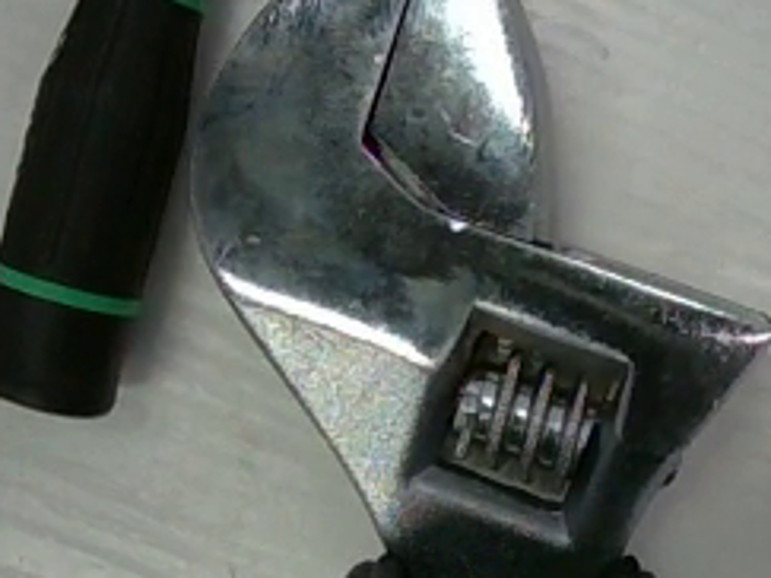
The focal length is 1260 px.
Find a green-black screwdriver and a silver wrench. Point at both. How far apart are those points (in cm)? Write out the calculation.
Green-black screwdriver: at (109, 122), depth: about 13.5 cm
Silver wrench: at (502, 385), depth: about 13.6 cm
Difference across the image: about 5.1 cm
Depth difference = 13.6 - 13.5 = 0.1 cm
Total distance = sqrt(difference across the image^2 + depth difference^2) = sqrt(5.1^2 + 0.1^2) = 5.1 cm
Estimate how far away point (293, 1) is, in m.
0.133
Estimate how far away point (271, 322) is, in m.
0.137
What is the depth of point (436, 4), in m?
0.132
